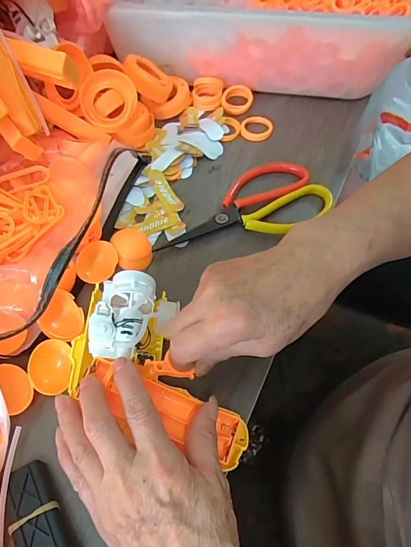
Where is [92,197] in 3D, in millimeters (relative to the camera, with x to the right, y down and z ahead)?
(-103, -64, 321)

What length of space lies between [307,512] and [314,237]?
21.7 centimetres

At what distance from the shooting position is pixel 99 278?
1.025 ft

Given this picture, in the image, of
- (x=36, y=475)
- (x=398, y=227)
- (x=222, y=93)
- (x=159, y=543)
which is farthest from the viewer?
(x=222, y=93)

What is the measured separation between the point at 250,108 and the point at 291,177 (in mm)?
116

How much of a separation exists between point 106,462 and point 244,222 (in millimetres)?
253

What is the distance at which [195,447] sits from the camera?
0.201 metres

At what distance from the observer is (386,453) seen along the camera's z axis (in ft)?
0.813

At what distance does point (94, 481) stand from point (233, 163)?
34.6cm

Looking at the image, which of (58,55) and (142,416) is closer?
(142,416)

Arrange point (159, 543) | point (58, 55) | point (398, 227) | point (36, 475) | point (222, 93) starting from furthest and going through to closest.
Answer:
1. point (222, 93)
2. point (58, 55)
3. point (398, 227)
4. point (36, 475)
5. point (159, 543)

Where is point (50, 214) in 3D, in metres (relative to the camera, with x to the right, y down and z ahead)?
(-0.137, -0.049, 0.308)

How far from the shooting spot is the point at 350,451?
0.267 m

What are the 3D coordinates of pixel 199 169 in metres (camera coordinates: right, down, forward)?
(-0.011, -0.105, 0.413)

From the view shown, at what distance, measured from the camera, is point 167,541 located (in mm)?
157

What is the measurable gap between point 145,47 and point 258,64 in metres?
0.129

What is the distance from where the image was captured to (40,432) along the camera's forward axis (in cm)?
23.6

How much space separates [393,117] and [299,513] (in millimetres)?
508

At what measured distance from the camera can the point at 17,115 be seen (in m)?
0.314

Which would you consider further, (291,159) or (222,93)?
(222,93)

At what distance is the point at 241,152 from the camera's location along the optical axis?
428mm

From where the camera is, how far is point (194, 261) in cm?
34.2

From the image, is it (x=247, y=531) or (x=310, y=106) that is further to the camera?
(x=310, y=106)
